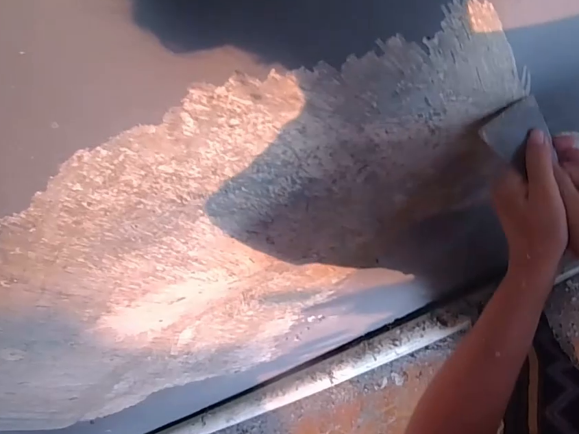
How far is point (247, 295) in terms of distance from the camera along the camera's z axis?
0.52 m

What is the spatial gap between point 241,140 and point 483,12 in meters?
0.18

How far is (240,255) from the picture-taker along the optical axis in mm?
428

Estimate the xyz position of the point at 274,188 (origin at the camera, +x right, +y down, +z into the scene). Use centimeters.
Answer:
(-1.3, -2.3, 34.8)

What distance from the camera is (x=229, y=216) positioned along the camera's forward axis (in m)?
0.36

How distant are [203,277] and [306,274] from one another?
5.23 inches

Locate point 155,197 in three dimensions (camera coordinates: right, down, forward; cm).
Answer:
(-10.4, -1.7, 31.1)

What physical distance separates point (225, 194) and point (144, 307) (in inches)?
7.99

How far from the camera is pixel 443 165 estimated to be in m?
0.38

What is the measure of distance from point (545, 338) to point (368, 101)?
46.4cm

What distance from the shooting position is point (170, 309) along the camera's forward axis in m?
0.48

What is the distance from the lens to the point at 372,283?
60.1cm

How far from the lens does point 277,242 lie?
0.42 meters

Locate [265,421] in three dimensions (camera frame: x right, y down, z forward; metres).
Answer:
(-0.085, 0.507, 0.985)

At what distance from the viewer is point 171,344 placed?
0.58m

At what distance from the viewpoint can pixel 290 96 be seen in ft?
0.87
